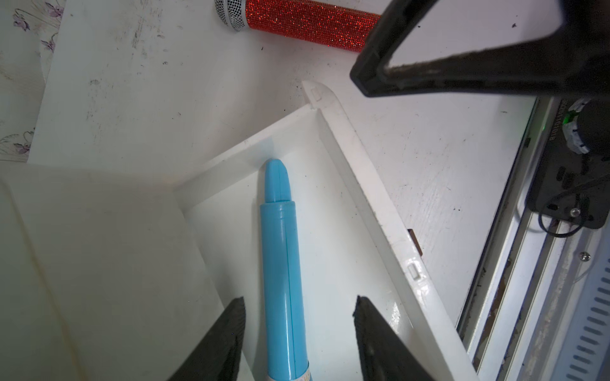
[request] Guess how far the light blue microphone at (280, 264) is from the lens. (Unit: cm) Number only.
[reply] 17.1
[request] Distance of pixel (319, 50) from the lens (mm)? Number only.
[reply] 289
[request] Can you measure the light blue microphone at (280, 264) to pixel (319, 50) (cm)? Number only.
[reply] 26.3
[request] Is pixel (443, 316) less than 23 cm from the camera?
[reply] yes
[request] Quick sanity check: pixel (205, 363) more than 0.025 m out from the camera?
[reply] yes
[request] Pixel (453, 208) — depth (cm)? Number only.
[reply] 26.4
